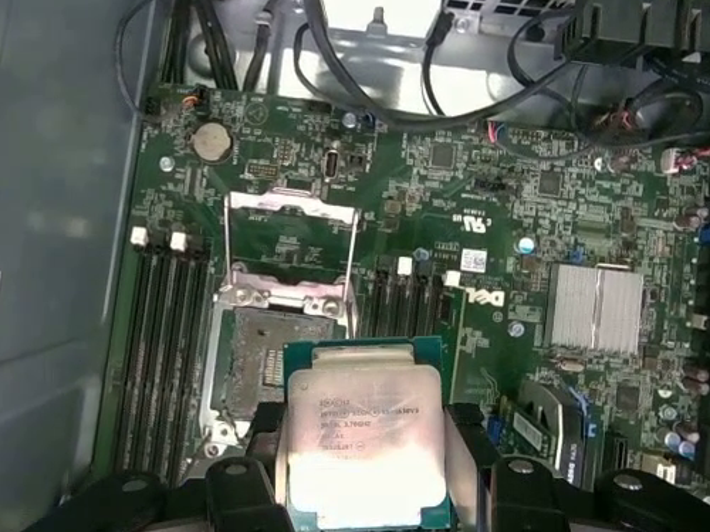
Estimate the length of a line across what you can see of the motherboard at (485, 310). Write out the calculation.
Actual span: about 30.1 cm
Endpoints: (119, 281), (691, 327)
Apparent span = sqrt((691 - 119)^2 + (327 - 281)^2) = 574 px
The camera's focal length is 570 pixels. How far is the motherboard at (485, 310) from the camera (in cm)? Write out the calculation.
Distance from the camera = focal length * actual span / apparent span = 570 * 30.1 / 574 = 29.9 cm
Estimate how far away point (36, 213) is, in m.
0.216
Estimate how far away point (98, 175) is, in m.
0.266
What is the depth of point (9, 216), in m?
0.197
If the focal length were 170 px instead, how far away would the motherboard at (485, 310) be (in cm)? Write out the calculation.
Distance from the camera = focal length * actual span / apparent span = 170 * 30.1 / 574 = 8.9 cm
